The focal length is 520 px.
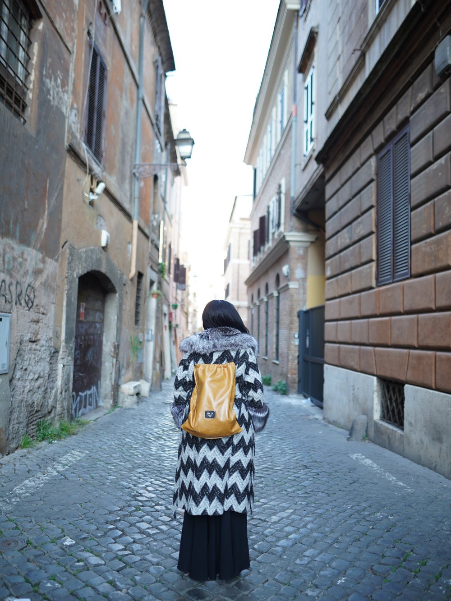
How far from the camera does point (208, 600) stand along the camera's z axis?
9.00 ft

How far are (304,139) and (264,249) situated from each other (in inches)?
291

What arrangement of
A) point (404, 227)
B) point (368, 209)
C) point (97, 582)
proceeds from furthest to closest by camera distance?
point (368, 209), point (404, 227), point (97, 582)

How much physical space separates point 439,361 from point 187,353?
130 inches

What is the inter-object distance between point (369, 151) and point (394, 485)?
4.99 meters

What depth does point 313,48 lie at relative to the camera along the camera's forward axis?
476 inches

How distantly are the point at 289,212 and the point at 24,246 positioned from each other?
34.3 feet

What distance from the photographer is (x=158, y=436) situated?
24.7 ft

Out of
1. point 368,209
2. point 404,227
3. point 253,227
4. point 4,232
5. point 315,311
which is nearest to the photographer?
point 4,232

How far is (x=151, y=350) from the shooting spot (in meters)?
14.8

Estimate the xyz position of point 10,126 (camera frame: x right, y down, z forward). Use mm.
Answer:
(-2248, -1813, 5391)

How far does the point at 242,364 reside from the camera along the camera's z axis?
306 centimetres

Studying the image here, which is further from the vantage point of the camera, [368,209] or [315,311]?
[315,311]

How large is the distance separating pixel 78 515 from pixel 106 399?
6.42 metres

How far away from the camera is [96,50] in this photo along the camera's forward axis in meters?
8.79

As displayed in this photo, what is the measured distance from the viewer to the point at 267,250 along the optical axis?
63.8ft

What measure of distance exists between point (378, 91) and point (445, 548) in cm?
602

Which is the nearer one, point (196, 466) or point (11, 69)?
point (196, 466)

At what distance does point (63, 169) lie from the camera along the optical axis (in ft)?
23.3

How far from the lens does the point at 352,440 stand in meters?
7.38

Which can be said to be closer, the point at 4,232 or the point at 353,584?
the point at 353,584

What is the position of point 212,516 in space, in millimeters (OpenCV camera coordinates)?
(-73, 1217, 2914)

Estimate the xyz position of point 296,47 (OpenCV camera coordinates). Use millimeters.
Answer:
(2096, -7528, 15336)
